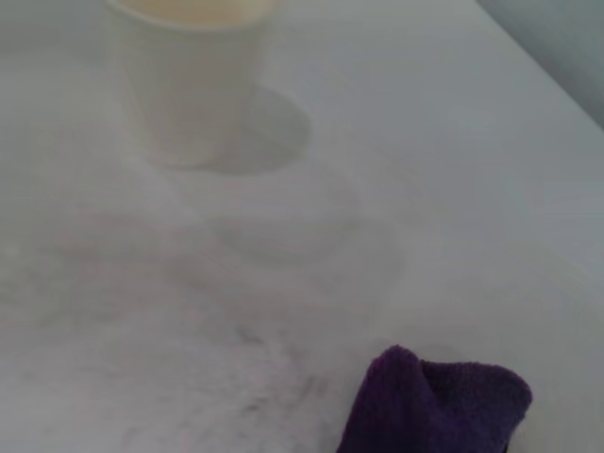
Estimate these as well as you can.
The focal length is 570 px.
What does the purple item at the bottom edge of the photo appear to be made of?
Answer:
It appears to be made of a soft, fuzzy fabric.
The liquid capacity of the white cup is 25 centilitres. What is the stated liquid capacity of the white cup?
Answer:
The stated liquid capacity of the white cup is 25 centilitres.
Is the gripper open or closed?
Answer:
This cannot be determined.
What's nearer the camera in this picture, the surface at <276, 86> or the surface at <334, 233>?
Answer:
Closer: the surface at <334, 233>
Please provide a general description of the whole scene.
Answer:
A pale, smudged surface fills most of the view, with a white cup standing near the upper left and casting a soft shadow. A dark purple, fuzzy item extends into the view from the bottom edge, to the right of centre. The image is somewhat blurred, particularly around the cup.
